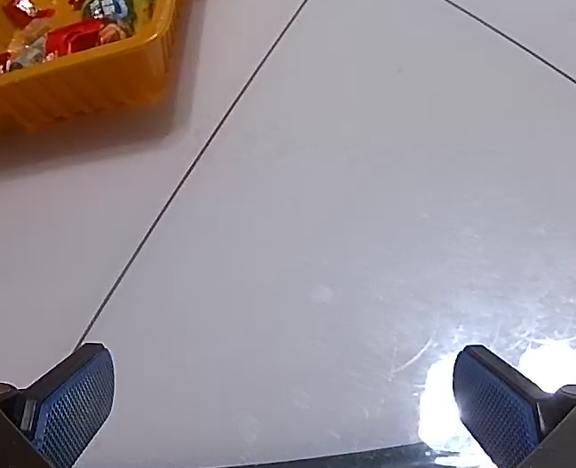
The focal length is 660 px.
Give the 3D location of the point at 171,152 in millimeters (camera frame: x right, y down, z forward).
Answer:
(-71, -50, 402)

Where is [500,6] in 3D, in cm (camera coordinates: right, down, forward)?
(14.1, -14.9, 40.6)

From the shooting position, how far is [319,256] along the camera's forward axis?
33.5cm

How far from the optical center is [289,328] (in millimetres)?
316

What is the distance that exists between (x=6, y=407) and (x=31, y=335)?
27.8 centimetres

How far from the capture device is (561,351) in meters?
0.275

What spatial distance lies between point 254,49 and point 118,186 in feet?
0.434

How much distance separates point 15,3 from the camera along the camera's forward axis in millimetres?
515

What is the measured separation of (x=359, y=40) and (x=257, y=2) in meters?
0.096

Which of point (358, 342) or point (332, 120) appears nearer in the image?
point (358, 342)

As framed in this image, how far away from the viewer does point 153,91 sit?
1.393 feet

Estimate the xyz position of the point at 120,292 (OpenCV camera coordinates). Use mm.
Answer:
(-91, 32, 352)

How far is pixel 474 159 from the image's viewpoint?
1.130 ft

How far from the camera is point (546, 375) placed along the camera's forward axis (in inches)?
10.67

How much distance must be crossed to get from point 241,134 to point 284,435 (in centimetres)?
18.6

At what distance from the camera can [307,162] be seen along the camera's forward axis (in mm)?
371

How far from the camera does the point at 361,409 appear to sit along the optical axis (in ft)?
0.933

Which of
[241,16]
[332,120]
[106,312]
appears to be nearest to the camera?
[106,312]

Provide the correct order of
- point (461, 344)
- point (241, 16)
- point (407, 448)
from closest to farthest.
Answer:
point (407, 448) < point (461, 344) < point (241, 16)

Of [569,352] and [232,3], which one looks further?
[232,3]

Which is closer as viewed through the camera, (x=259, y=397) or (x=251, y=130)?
(x=259, y=397)

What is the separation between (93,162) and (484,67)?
0.829 feet

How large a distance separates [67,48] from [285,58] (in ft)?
0.492
